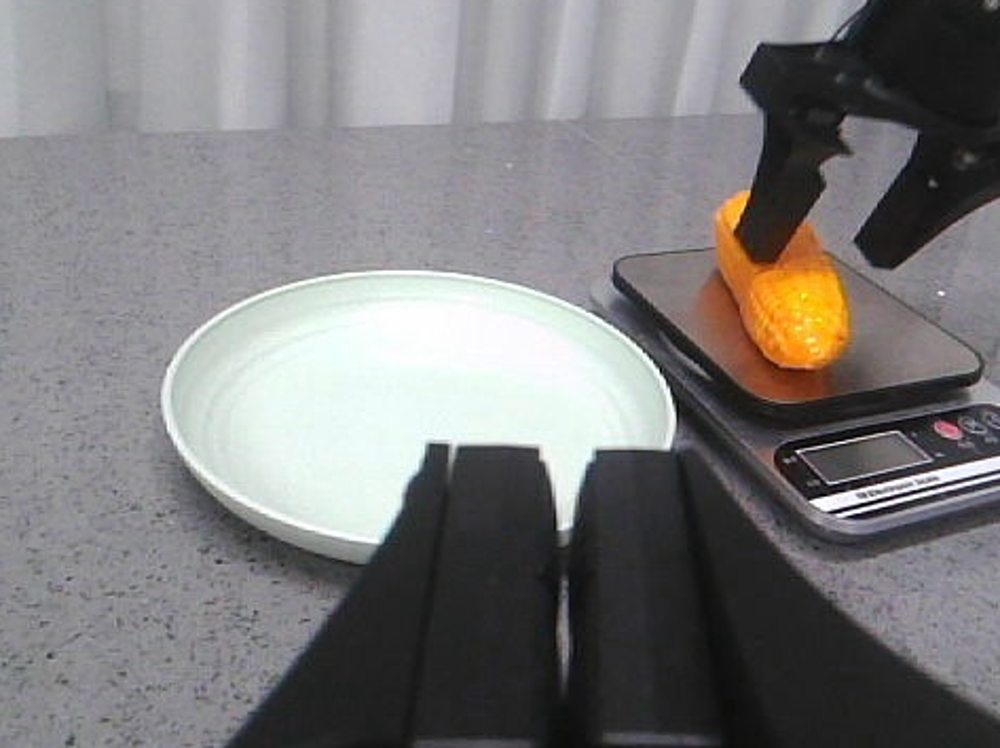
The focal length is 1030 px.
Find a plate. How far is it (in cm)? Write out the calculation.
Position in the image: (307, 396)
Endpoints: (171, 438), (663, 381)
Apparent size = sqrt((663 - 171)^2 + (438 - 381)^2) = 495 px
Real size ≈ 19.2 cm
Depth = focal length * real size / apparent size = 1030 * 19.2 / 495 = 40.0 cm
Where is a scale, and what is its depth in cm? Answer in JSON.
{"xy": [880, 442], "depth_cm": 42.5}
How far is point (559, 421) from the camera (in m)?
0.438
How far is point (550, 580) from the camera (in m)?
0.091
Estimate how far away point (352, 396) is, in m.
0.438
